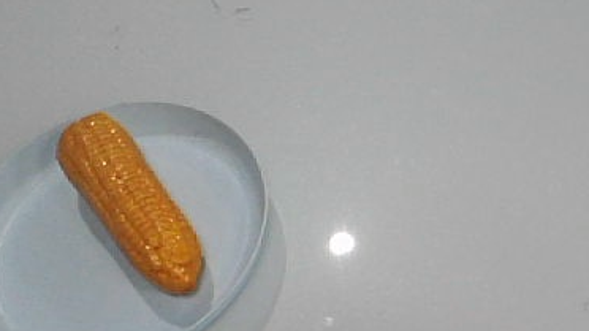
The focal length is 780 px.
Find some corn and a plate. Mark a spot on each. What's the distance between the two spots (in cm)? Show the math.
Corn: at (102, 159), depth ≈ 44.9 cm
Plate: at (48, 292), depth ≈ 45.8 cm
Difference in the image plane ≈ 8.4 cm
Depth difference = 45.8 − 44.9 = 0.9 cm
Straight-line distance = √(difference in the image plane² + depth difference²) = √(8.4² + 0.9²) = 8.4 cm
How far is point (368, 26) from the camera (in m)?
0.543
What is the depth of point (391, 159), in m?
0.483
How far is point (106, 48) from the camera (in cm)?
55.8
